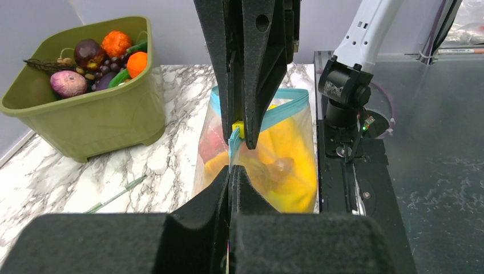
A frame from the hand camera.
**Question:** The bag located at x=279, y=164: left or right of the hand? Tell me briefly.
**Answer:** From what I can see, right.

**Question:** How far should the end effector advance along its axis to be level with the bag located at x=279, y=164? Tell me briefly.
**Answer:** Still 0.034 m.

